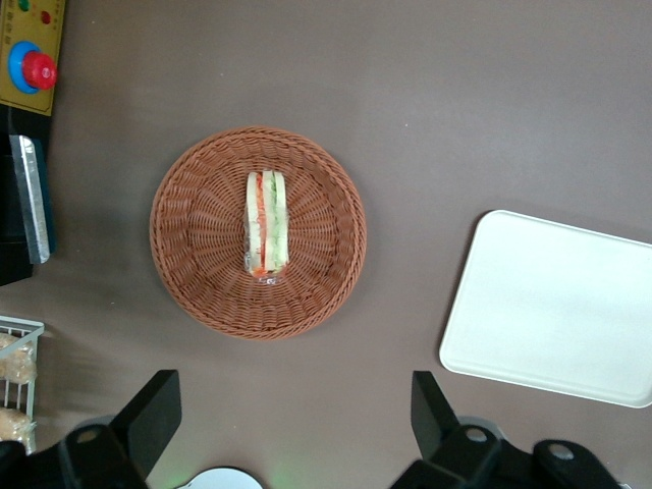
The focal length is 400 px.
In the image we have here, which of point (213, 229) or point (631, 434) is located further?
point (631, 434)

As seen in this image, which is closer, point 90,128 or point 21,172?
point 21,172

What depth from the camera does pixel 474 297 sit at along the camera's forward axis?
24.18 inches

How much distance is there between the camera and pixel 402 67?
21.61 inches

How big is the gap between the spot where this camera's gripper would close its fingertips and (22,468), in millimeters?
91

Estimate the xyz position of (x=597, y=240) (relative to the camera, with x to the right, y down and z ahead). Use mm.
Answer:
(410, -14, 600)

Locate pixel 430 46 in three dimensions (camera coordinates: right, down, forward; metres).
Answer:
(0.141, -0.282, 0.544)

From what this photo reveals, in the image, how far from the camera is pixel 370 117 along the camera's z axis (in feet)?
1.841

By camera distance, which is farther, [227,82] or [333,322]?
[333,322]

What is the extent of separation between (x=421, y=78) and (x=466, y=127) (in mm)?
94

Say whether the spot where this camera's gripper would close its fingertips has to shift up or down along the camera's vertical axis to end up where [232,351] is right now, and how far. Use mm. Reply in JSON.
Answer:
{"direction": "down", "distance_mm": 110}

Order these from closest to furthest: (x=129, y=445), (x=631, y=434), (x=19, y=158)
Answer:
(x=129, y=445) < (x=19, y=158) < (x=631, y=434)

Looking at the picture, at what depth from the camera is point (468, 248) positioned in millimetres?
600

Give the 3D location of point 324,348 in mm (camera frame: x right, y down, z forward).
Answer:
(-7, 158, 629)

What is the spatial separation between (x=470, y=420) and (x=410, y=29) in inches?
24.01

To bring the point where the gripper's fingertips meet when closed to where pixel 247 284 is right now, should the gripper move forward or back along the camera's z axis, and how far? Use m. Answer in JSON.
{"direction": "forward", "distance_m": 0.432}

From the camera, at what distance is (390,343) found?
62.9 cm

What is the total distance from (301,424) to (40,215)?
48.5 cm

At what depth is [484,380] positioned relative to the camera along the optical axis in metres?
0.643

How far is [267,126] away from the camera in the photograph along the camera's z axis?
514mm

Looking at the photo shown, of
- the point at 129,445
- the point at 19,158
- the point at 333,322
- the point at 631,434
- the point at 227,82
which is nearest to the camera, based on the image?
the point at 129,445

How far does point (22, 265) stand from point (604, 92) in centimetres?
84.0

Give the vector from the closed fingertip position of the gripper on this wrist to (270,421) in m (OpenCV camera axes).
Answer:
(-0.085, 0.231, 0.488)

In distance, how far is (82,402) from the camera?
0.641 m

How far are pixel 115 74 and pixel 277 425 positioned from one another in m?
0.585

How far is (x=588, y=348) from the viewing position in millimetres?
634

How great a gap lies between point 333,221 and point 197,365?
319 mm
